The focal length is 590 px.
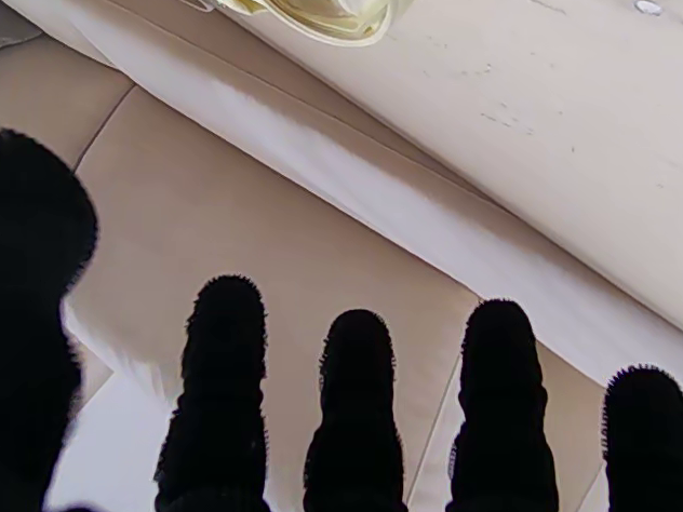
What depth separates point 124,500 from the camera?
1.526 feet

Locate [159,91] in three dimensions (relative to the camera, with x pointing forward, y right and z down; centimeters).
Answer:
(56.1, -17.0, -15.6)

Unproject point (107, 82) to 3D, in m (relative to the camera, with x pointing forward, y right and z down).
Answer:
(0.577, -0.224, -0.168)

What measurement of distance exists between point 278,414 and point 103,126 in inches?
12.36

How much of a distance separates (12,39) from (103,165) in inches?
8.49

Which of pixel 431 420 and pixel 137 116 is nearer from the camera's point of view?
pixel 431 420

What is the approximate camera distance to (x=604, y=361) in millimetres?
423

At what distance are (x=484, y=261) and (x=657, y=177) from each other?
19.4 cm

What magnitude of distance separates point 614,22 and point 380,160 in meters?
0.300

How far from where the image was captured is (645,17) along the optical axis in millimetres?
185

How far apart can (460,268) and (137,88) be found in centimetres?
35.1

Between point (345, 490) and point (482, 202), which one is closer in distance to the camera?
point (345, 490)

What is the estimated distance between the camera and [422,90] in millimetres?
390

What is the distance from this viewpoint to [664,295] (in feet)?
1.288

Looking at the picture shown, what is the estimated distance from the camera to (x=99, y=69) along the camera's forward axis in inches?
23.09

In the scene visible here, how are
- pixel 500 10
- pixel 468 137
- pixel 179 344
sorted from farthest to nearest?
pixel 179 344 → pixel 468 137 → pixel 500 10

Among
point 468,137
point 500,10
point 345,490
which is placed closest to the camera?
point 345,490

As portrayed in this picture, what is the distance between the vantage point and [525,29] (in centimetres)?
24.4

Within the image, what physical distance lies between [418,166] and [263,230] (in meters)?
0.140

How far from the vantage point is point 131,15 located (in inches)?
23.35

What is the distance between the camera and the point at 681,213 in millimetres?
282

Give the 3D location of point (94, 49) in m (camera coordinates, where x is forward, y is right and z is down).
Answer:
(0.595, -0.245, -0.207)
